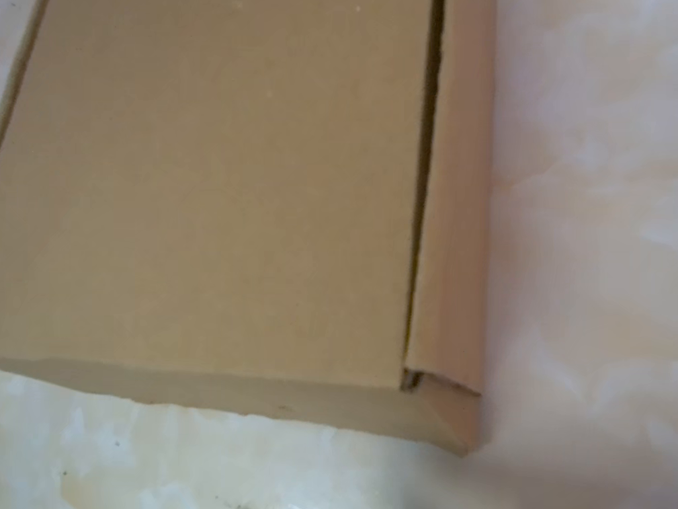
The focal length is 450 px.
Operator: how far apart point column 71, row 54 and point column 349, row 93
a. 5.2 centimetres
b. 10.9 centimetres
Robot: b.
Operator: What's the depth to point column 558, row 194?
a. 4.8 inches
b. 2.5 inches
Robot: a.
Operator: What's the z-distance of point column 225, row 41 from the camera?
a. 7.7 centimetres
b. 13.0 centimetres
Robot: b.
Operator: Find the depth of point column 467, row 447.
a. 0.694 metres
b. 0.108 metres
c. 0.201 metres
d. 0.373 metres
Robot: b.
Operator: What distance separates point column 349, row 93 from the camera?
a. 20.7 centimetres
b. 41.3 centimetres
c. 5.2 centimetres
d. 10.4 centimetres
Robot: d.
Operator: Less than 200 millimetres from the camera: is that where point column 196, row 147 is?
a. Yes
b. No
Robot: a.
